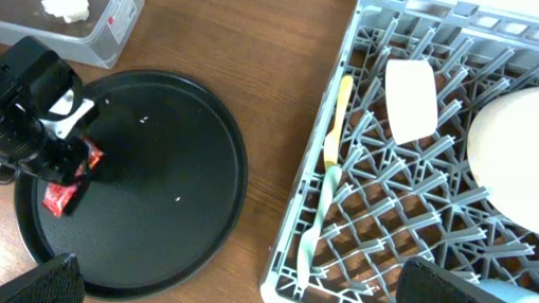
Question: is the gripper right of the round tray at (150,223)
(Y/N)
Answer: Y.

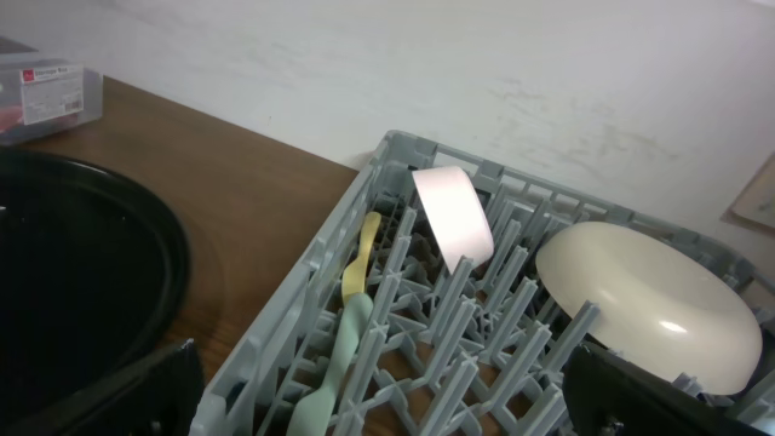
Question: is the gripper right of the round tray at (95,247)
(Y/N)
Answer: Y.

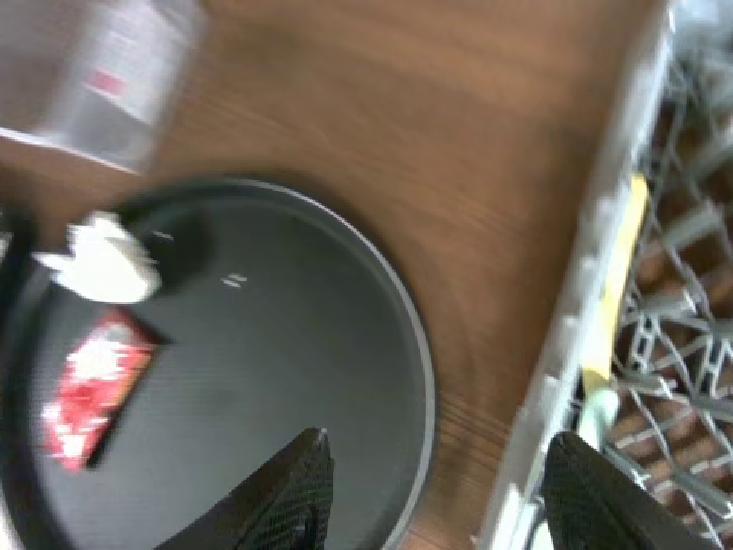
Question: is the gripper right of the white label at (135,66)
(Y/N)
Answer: Y.

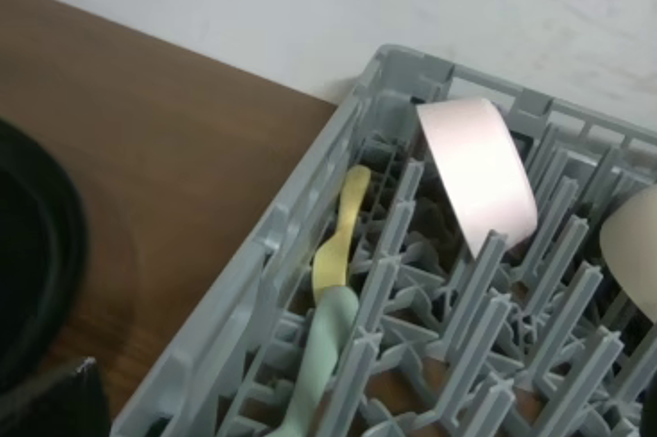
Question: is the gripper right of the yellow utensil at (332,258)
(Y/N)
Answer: Y.

